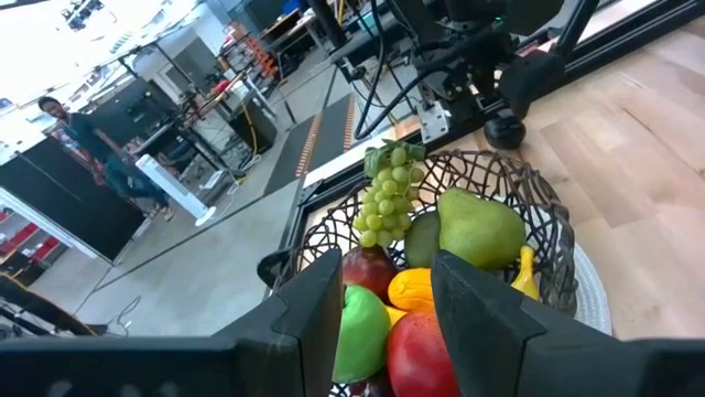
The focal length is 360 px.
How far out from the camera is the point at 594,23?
1.974 feet

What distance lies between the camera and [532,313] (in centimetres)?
6.6

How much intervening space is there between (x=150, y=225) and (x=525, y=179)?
5616 millimetres

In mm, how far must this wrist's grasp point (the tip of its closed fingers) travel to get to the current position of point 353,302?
203

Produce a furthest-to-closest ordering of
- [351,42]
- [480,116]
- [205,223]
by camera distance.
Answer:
1. [205,223]
2. [351,42]
3. [480,116]

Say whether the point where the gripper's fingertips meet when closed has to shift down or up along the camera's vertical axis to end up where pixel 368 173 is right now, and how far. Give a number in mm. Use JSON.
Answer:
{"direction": "up", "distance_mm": 51}

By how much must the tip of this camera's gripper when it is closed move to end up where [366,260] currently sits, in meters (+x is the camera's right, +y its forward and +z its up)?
(0.002, 0.285, -0.046)

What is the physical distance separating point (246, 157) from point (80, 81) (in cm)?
213.3

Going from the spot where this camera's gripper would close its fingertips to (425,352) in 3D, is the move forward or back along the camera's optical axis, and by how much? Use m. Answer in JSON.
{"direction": "forward", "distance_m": 0.138}

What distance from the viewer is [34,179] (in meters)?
3.960

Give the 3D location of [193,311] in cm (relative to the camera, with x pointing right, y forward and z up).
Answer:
(-119.0, 260.2, -80.4)

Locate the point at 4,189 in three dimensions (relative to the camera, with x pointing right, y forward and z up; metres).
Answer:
(-3.714, 3.744, 0.134)

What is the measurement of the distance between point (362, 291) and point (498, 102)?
43.4 cm

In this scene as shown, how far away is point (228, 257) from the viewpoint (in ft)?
9.541

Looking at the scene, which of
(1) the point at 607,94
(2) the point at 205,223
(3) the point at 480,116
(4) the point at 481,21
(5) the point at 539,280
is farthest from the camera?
(2) the point at 205,223

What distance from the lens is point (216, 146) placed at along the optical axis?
4.337 m

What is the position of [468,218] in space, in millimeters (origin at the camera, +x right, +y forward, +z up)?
(105, 332, -16)

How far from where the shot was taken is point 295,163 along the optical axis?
3483mm

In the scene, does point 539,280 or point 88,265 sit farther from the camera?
point 88,265

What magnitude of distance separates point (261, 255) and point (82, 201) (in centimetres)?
314.2

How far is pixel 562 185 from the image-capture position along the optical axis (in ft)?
1.361

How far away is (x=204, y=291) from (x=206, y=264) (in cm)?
38.9

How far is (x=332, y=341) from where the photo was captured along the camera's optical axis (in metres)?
0.087

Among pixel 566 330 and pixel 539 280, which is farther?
pixel 539 280

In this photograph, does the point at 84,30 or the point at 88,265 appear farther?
the point at 88,265

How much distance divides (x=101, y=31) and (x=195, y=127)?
1.637 m

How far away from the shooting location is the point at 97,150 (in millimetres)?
3745
